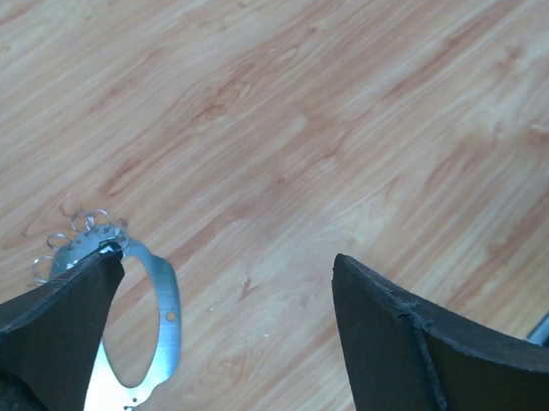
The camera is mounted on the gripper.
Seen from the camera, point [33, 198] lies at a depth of 38.2 centimetres.
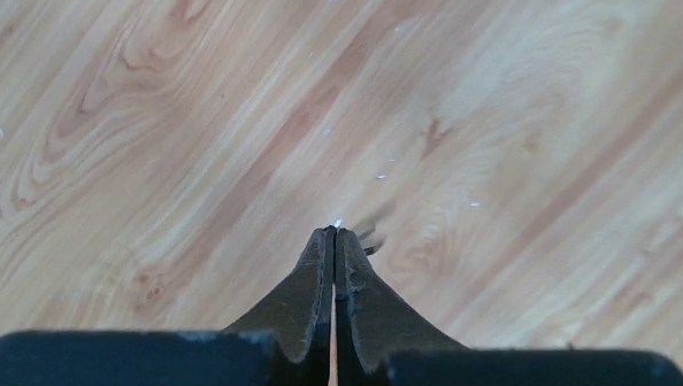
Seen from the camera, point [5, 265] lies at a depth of 31.5 centimetres.
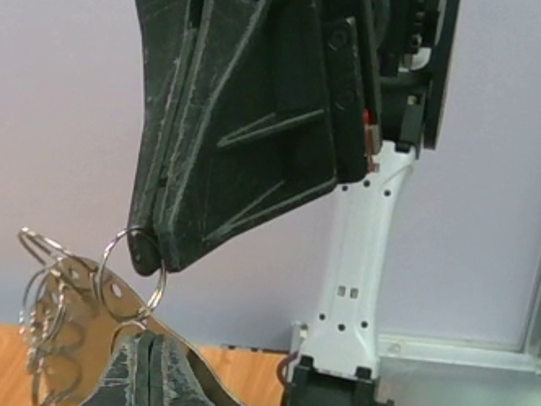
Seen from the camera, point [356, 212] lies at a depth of 59.2 centimetres.
